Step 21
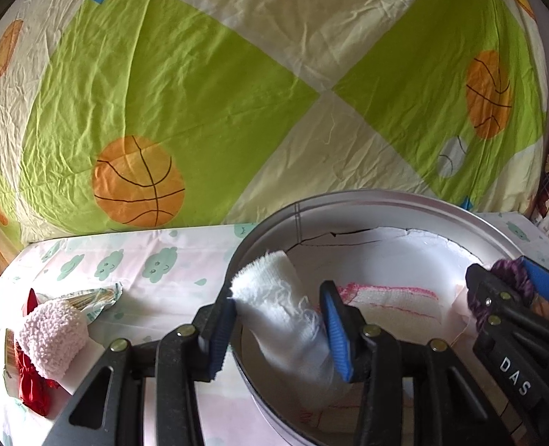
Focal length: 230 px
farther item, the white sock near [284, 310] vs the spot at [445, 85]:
the spot at [445, 85]
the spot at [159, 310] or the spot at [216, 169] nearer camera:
the spot at [159, 310]
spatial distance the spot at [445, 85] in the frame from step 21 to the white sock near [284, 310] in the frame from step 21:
14.0 inches
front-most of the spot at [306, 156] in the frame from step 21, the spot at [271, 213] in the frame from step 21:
the spot at [306, 156] in the frame from step 21
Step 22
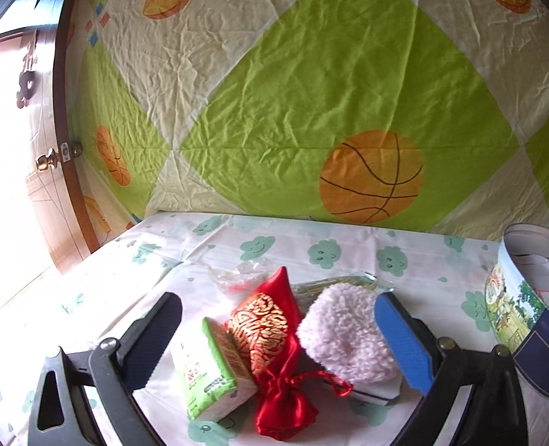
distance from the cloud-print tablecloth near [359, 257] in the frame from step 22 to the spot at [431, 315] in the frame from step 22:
4.9 inches
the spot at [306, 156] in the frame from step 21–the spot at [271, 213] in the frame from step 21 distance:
3.7 inches
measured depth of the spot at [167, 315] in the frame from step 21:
7.6 inches
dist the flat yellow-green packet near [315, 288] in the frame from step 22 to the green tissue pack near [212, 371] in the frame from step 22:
4.5 inches
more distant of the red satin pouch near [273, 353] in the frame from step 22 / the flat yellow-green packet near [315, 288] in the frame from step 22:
the flat yellow-green packet
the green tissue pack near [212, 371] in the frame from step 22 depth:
4.7 inches
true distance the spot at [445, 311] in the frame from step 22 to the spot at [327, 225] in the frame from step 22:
8.7 inches
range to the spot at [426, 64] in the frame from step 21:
8.1 inches
